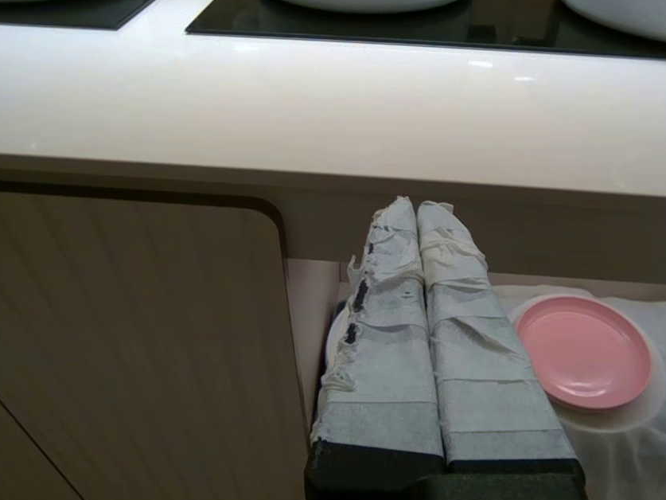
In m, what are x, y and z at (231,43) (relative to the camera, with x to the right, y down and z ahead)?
(-0.118, -0.242, 0.617)

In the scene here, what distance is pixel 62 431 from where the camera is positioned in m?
0.757

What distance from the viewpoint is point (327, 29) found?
64.7cm

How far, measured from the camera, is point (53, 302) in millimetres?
562

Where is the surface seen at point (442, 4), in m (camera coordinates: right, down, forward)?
(0.147, -0.331, 0.688)

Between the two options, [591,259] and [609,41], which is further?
[609,41]

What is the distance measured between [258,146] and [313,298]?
27.1 centimetres

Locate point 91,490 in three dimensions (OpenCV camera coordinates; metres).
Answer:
(-0.403, 0.402, 0.893)

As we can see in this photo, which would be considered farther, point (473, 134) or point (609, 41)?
point (609, 41)

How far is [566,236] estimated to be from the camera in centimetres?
42.6

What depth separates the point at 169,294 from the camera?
528 mm

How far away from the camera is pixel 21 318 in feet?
1.934

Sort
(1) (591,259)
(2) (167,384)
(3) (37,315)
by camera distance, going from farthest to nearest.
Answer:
1. (2) (167,384)
2. (3) (37,315)
3. (1) (591,259)

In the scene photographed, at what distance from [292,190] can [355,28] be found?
32.1 cm

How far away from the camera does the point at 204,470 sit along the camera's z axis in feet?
2.596

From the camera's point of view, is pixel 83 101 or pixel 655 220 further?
pixel 83 101

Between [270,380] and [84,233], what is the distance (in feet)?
0.840

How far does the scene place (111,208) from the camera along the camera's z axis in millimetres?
464

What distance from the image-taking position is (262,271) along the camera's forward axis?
0.489 meters

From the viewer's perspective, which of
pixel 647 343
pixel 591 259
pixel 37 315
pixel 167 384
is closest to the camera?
pixel 591 259

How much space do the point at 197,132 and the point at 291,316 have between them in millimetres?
201

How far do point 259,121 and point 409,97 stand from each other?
5.92 inches

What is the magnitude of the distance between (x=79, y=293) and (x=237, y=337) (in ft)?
0.538
